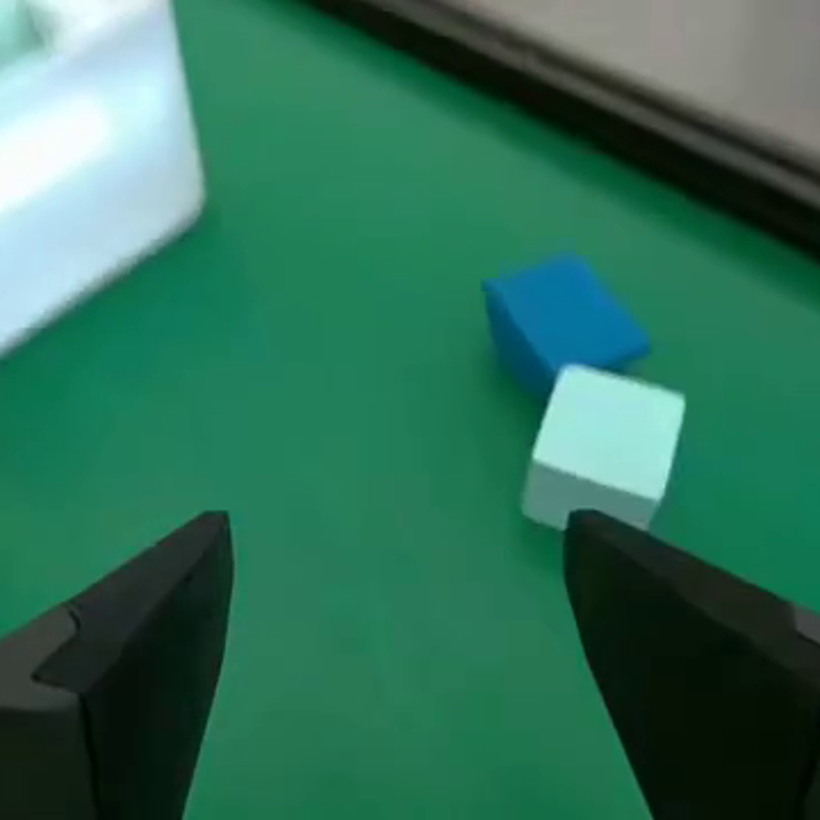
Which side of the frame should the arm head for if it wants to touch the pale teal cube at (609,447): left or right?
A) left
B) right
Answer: B
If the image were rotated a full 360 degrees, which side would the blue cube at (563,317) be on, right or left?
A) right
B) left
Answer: A
